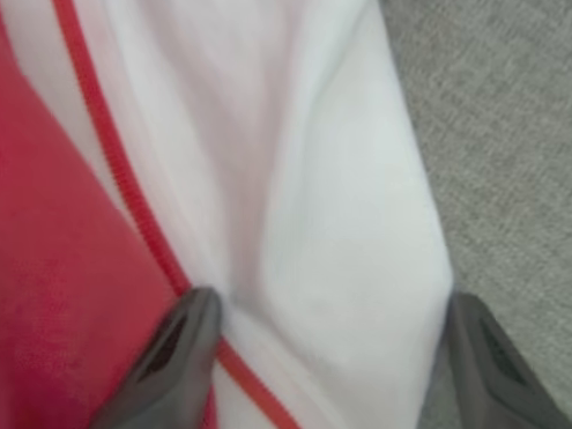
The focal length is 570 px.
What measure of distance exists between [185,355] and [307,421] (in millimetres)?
24

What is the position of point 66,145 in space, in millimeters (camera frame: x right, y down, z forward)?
(-38, -12, 100)

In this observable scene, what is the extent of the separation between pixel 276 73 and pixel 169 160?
2.4cm

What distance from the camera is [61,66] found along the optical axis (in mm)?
103

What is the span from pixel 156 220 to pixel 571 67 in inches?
3.03

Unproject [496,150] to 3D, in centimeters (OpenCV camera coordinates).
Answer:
(3.6, -1.1, 9.6)

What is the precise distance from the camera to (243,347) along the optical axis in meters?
0.10

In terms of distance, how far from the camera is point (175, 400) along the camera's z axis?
0.262ft

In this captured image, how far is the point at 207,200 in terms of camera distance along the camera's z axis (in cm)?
10.0

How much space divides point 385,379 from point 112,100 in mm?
67

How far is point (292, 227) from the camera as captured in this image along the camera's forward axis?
96 millimetres

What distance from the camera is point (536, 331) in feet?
0.30

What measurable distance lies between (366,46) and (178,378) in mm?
63

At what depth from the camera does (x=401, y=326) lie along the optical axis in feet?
0.31

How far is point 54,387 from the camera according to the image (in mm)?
88

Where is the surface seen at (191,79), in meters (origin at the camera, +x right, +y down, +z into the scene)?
(-0.017, -0.024, 0.102)

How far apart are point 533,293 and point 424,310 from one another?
0.059ft

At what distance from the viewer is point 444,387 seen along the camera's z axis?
9.4 centimetres
